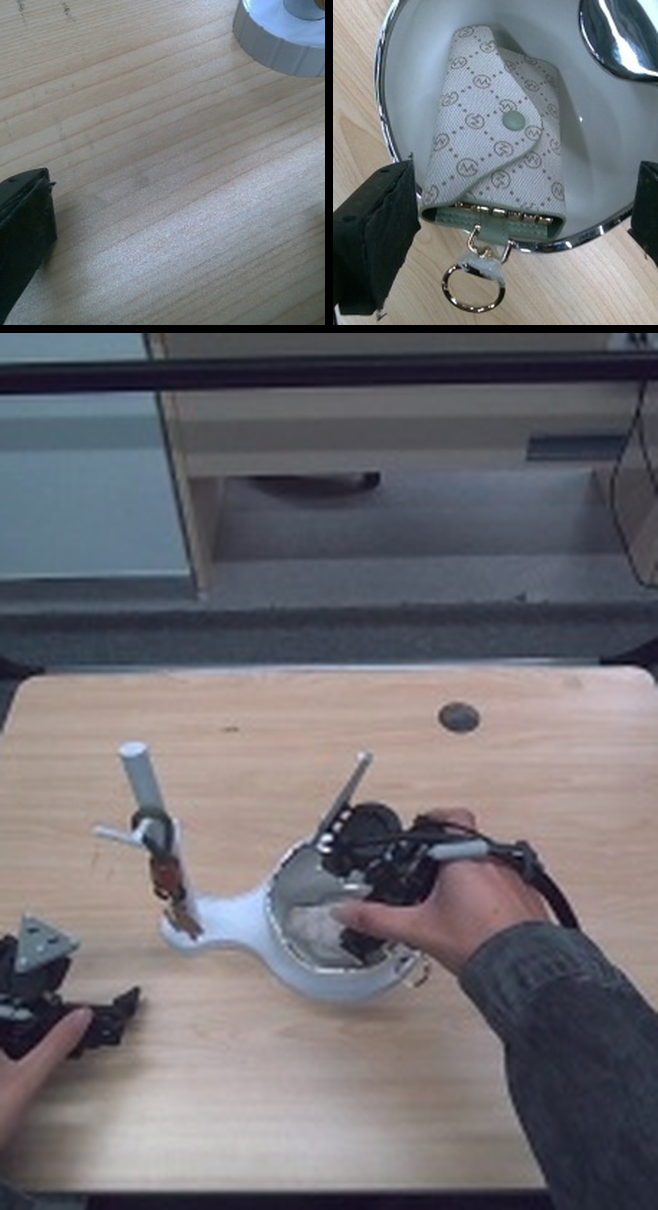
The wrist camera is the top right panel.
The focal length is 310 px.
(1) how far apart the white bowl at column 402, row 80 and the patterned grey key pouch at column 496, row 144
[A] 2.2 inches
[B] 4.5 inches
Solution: [A]
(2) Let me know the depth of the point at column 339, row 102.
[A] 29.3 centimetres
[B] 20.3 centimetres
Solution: [B]
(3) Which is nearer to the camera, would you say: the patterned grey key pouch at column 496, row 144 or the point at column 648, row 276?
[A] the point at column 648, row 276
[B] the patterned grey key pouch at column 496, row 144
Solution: [B]
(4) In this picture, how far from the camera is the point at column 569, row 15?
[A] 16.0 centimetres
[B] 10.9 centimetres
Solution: [A]
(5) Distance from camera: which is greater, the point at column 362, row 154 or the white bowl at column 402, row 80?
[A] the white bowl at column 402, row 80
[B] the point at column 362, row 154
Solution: [B]
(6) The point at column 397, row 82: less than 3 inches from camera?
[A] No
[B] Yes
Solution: [A]
